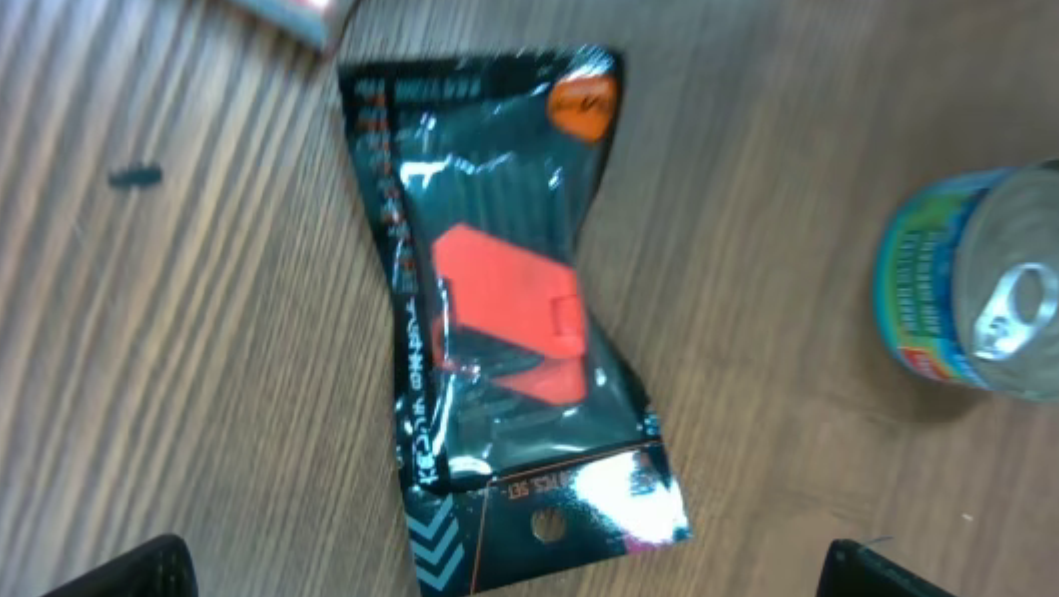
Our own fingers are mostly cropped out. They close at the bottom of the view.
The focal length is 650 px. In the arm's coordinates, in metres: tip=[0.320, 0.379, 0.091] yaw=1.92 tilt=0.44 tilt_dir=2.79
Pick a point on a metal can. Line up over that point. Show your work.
Metal can: at (1007, 281)
Spot straight below the gripper: (413, 426)
Error right in the picture ≈ 0.179 m
Error up in the picture ≈ 0.041 m
Picture right, in the arm's axes = (cos(yaw), sin(yaw)) = (cos(1.92), sin(1.92)) = (-0.342, 0.940)
Picture up, in the arm's axes = (-sin(yaw), cos(yaw)) = (-0.940, -0.342)
Move = error right × picture right + error up × picture up = 0.179 × (-0.342, 0.940) + 0.041 × (-0.940, -0.342) = (-0.100, 0.154) m
Target = tip + move = (0.320, 0.379) + (-0.100, 0.154) = (0.220, 0.533) m
Distance to move = √((-0.100)² + 0.154²) = 0.184 m
Already lined up (within 0.02 m)? 0.184 ≥ 0.02, so no
